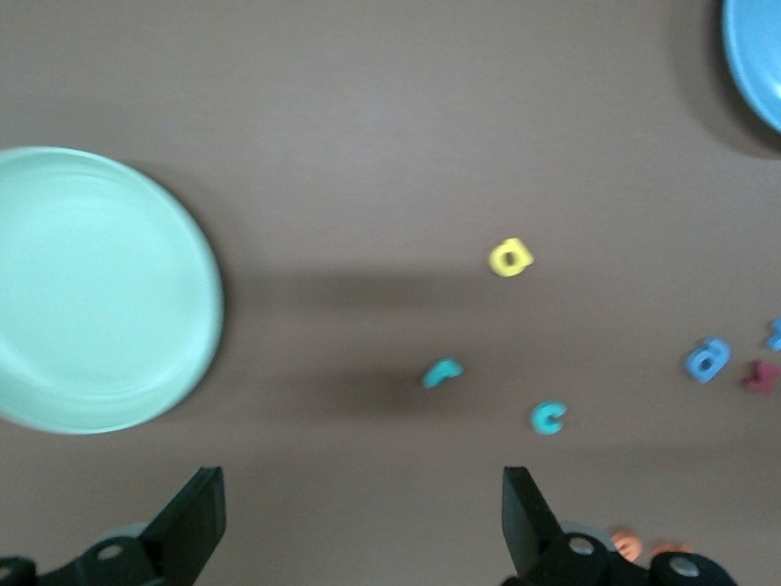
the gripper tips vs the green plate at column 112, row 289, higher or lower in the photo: Lower.
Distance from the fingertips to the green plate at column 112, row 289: 27 centimetres.
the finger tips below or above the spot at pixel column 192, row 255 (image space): Below.
